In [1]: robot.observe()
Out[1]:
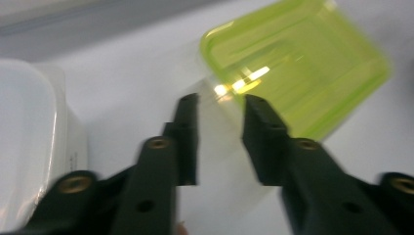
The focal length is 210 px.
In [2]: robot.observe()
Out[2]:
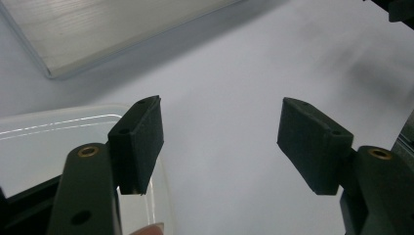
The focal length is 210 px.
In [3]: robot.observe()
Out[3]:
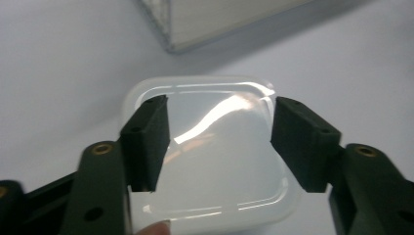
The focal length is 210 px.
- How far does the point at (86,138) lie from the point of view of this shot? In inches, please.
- 8.0 inches
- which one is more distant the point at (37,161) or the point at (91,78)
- the point at (91,78)
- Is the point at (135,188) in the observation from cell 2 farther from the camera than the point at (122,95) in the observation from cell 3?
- no
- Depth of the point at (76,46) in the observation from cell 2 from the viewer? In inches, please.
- 8.9 inches
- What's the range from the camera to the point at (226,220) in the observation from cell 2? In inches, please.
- 7.6 inches
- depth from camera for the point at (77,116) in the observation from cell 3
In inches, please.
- 8.3 inches
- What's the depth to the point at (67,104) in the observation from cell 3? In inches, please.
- 8.4 inches
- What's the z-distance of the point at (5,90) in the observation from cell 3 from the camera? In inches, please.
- 8.2 inches
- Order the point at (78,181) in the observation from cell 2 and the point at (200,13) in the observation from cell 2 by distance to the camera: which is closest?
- the point at (78,181) in the observation from cell 2
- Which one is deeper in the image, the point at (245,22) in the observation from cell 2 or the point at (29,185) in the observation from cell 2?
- the point at (245,22) in the observation from cell 2
